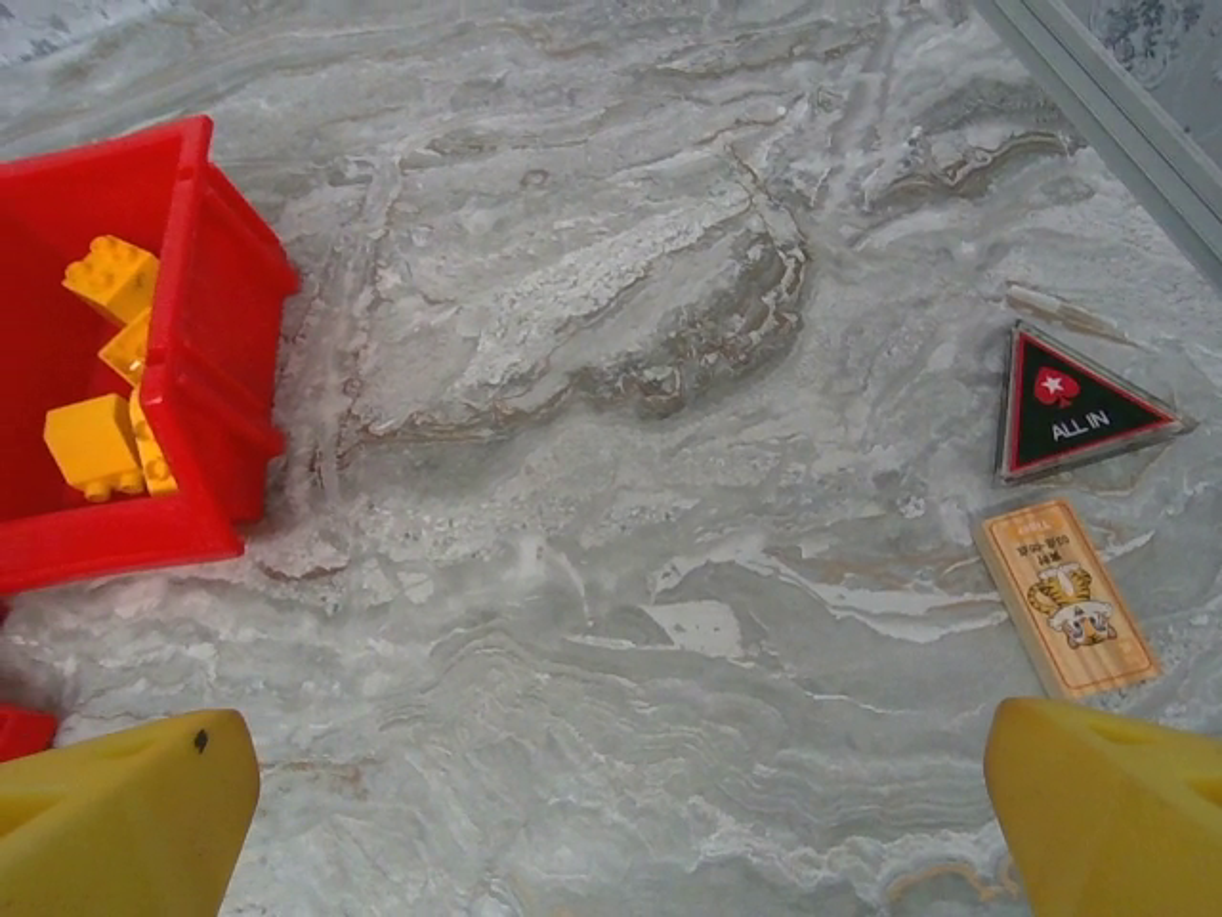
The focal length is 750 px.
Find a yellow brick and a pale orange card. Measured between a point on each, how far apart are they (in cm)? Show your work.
Yellow brick: at (111, 277), depth ≈ 33.2 cm
Pale orange card: at (1089, 648), depth ≈ 22.6 cm
Difference across the image ≈ 39.7 cm
Depth difference = 33.2 - 22.6 = 10.6 cm
Total distance = sqrt(difference across the image^2 + depth difference^2) = sqrt(39.7^2 + 10.6^2) = 41.1 cm
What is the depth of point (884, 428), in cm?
28.2
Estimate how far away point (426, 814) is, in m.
0.255
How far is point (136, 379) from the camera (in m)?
0.329
